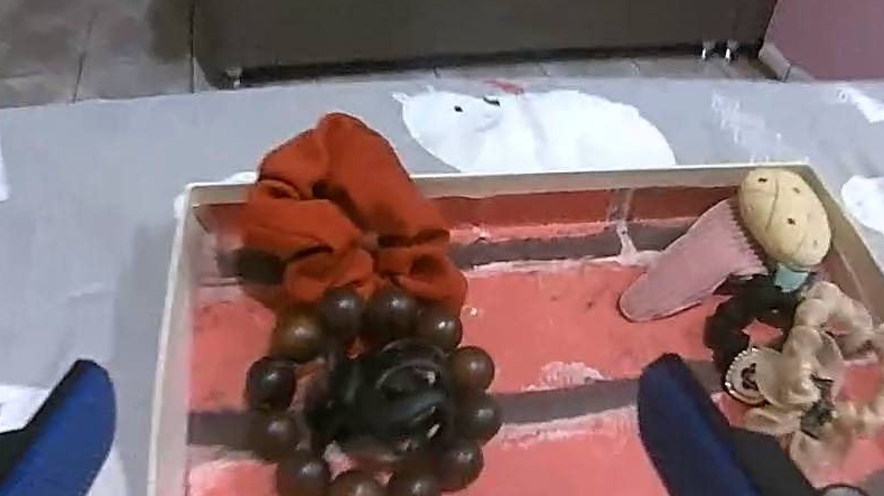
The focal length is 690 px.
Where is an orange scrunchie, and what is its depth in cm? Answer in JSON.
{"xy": [344, 214], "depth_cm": 27.5}
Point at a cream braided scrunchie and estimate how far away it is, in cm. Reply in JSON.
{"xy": [837, 366], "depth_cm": 24.2}
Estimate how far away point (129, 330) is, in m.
0.275
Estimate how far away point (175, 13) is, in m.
1.963
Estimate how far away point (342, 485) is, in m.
0.217
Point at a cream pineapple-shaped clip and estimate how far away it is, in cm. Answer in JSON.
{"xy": [787, 214], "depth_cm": 29.3}
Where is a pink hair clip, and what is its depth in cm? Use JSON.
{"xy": [680, 264], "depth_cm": 30.0}
